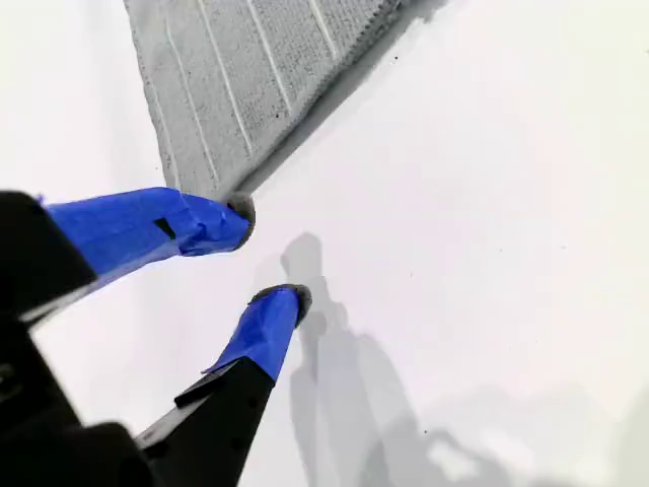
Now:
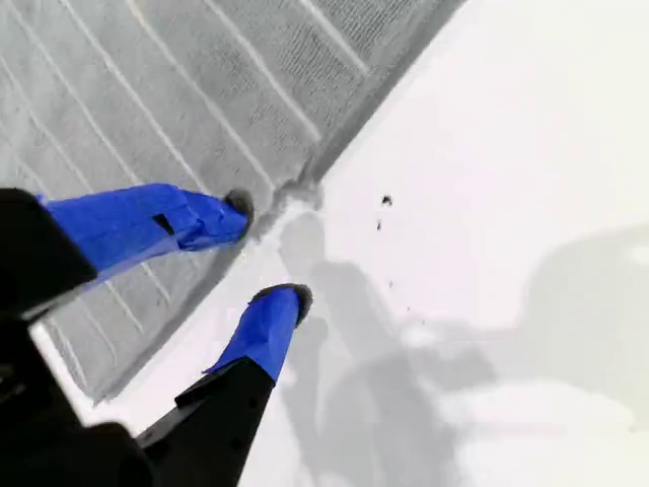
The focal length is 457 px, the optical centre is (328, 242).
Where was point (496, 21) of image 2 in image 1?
out of view
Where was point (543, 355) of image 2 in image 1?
out of view
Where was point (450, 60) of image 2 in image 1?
out of view
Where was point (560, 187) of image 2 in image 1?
out of view
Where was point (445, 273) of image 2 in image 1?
out of view
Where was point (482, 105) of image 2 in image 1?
out of view
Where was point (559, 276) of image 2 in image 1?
out of view
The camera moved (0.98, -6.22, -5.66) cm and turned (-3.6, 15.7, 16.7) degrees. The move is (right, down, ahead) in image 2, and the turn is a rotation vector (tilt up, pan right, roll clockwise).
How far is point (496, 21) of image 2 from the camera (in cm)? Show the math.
Match in image 1: out of view, so can't triangulate
Depth by eye ~ 13.2 cm
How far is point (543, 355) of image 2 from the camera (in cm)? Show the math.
Match in image 1: out of view, so can't triangulate
Depth by eye ~ 13.8 cm
